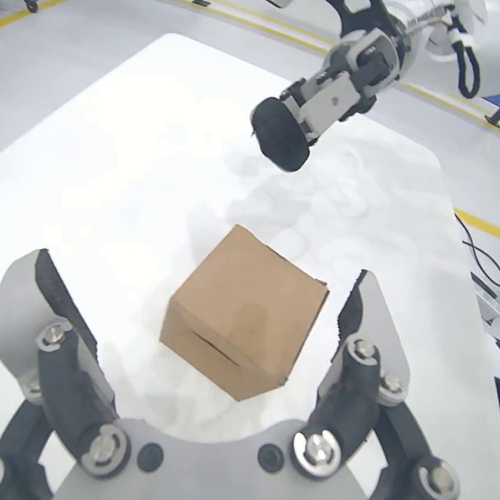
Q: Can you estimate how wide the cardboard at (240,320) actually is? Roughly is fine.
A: ~8 centimeters
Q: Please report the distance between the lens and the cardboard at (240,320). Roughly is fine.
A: ~17 centimeters
